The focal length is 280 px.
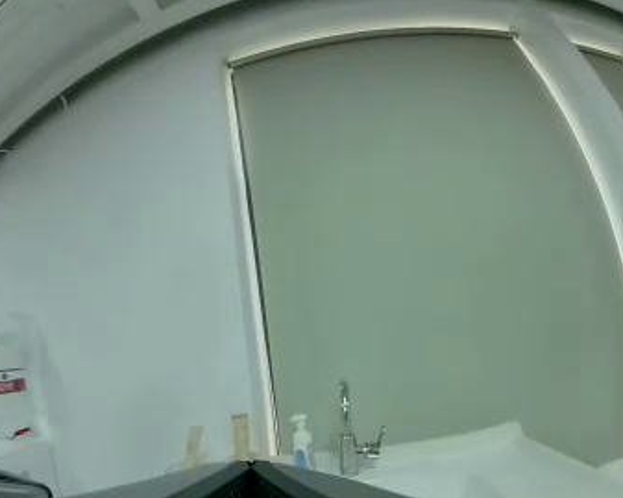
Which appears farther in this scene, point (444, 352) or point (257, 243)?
point (257, 243)

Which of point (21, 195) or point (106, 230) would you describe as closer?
point (106, 230)

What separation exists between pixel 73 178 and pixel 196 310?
101.0 centimetres

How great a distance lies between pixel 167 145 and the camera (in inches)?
41.41

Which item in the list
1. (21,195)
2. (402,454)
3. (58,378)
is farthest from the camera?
(21,195)

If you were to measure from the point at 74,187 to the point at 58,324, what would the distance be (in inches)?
25.82

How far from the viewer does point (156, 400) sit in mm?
706

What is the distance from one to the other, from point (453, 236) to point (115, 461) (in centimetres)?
146.2

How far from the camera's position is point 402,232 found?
99.4 centimetres

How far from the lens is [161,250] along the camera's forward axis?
88.6 centimetres

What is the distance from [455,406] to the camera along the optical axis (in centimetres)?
77.9

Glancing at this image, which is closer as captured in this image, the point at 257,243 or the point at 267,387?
the point at 267,387

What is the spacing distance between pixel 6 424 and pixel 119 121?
1.458m

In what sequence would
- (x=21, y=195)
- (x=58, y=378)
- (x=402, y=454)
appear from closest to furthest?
(x=402, y=454) < (x=58, y=378) < (x=21, y=195)

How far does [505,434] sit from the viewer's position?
60.8 centimetres

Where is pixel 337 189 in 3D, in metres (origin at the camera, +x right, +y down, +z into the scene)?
(0.096, -0.217, 1.067)

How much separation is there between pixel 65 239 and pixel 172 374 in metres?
0.840

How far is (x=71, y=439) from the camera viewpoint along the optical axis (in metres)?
0.668

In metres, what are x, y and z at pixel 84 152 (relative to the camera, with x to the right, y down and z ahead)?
(-1.078, -0.553, 1.138)

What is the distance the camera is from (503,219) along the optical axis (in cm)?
99.4

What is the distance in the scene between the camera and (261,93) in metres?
1.276

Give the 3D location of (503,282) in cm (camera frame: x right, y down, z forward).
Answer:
(67.2, 8.1, 91.3)

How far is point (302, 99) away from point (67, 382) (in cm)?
155.4
